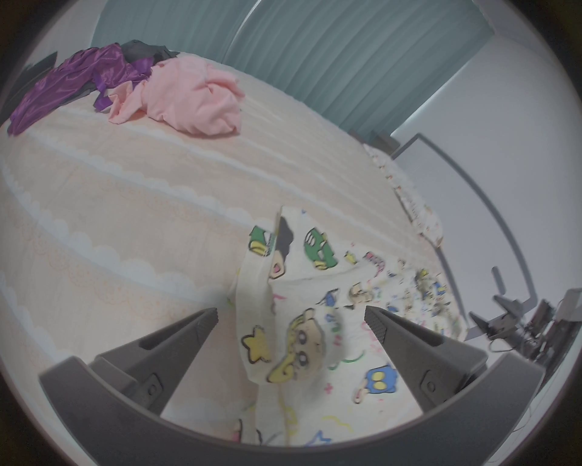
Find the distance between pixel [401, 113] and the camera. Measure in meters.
The camera is 1.085 m from pixel [401, 113].
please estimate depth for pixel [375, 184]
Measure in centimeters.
54.1 cm, roughly.
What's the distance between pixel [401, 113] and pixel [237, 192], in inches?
That's roughly 72.9 in.
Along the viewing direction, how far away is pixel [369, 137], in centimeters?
Estimated at 140.2 cm.
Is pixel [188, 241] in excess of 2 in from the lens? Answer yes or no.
Yes.
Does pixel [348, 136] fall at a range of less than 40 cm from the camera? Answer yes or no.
No.
